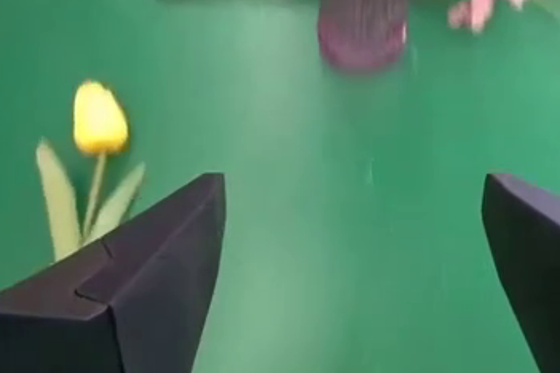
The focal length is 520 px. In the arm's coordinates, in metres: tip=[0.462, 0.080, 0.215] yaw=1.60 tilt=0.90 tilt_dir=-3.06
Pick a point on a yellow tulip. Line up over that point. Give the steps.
Yellow tulip: pixel (99, 125)
Going straight down, the gripper lands at: (360, 338)
Offset right in the image ≈ -0.162 m
Offset up in the image ≈ 0.120 m
Image right, in the arm's axes = (cos(yaw), sin(yaw)) = (cos(1.60), sin(1.60)) = (-0.029, 1.000)
Image up, in the arm's axes = (-sin(yaw), cos(yaw)) = (-1.000, -0.029)
Move = offset right × image right + offset up × image up = -0.162 × (-0.029, 1.000) + 0.120 × (-1.000, -0.029) = (-0.115, -0.165) m
Goal = tip + move = (0.462, 0.080) + (-0.115, -0.165) = (0.347, -0.085) m
Length of the move = √((-0.115)² + (-0.165)²) = 0.201 m
Lined up before moving (within 0.02 m)? 0.201 ≥ 0.02, so no
